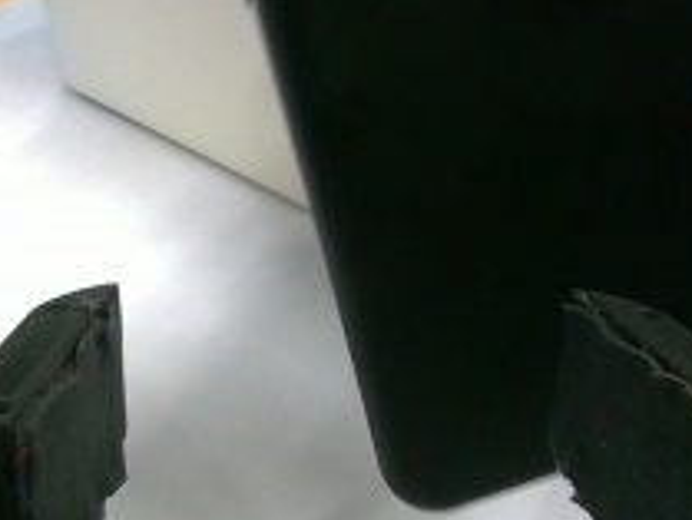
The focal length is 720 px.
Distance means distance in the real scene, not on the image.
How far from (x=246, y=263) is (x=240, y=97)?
65 mm

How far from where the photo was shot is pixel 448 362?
0.492ft

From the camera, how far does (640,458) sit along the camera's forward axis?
0.085m

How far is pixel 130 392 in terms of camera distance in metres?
0.235

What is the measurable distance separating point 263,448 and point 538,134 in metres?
0.137

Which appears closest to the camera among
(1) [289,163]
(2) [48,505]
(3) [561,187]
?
(2) [48,505]

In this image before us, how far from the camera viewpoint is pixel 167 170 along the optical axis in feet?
1.045

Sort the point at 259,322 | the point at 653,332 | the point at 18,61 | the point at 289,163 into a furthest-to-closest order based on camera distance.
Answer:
the point at 18,61 > the point at 289,163 > the point at 259,322 > the point at 653,332

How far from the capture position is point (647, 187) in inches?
5.95

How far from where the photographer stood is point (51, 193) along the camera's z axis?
298mm

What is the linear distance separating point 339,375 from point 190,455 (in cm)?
6.0

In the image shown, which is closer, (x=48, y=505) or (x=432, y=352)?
(x=48, y=505)

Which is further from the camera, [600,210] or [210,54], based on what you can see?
[210,54]

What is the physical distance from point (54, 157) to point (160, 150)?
0.155 ft

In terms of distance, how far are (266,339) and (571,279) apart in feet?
0.435

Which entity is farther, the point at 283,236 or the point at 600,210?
the point at 283,236

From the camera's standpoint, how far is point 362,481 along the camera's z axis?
0.225 meters

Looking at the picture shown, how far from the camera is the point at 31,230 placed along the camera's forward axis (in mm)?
282

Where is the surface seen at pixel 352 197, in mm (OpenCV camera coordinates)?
(1, -11, 133)

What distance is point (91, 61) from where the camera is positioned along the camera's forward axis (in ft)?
1.055

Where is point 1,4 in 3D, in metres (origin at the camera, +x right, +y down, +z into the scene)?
(-0.209, -0.155, 0.429)

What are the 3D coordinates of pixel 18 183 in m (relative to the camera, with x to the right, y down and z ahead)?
(-0.141, -0.033, 0.299)

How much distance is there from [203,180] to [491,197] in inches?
7.83
